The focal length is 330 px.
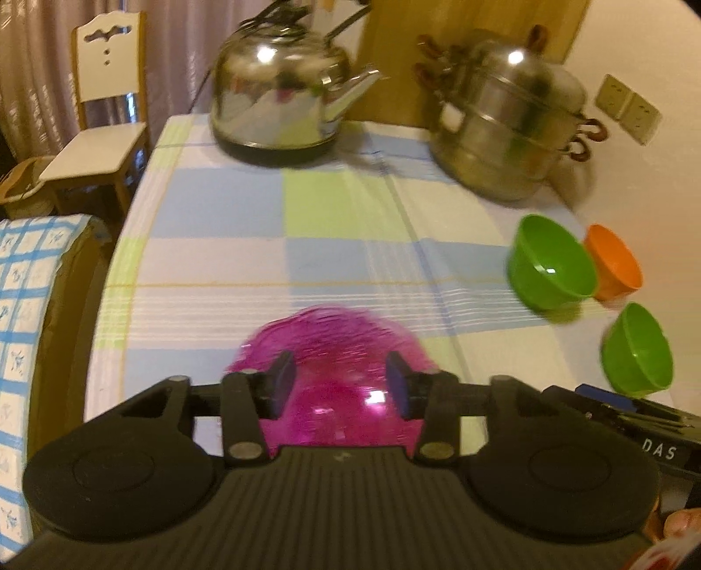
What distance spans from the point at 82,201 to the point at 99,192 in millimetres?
105

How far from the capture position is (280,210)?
16.92 inches

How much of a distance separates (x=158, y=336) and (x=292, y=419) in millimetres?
156

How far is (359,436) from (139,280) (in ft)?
0.942

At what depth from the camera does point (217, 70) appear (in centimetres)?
38.3

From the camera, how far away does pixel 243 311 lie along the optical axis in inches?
12.91

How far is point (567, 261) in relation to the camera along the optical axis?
41.7 centimetres

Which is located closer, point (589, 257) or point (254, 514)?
point (254, 514)

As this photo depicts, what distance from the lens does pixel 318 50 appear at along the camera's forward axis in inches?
14.76

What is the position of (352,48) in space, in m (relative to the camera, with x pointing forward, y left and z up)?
(0.526, -0.021, 0.449)

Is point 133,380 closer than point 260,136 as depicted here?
Yes

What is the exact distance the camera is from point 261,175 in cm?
46.9

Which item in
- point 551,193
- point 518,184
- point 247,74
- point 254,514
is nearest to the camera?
point 254,514

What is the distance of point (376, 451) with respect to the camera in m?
0.060

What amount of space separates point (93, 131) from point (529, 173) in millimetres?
1673

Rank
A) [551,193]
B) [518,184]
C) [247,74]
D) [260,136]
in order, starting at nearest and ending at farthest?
[247,74] → [260,136] → [518,184] → [551,193]

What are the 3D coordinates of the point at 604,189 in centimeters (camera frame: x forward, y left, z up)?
(52.3, -58.2, 19.1)

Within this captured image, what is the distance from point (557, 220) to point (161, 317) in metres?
0.725

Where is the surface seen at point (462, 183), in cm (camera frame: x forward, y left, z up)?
(57.1, -23.0, 17.5)

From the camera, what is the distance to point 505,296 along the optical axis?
1.361 ft

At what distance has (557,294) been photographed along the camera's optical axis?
34.2 cm

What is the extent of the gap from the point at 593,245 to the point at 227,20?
4.899ft

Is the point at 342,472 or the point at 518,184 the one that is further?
the point at 518,184
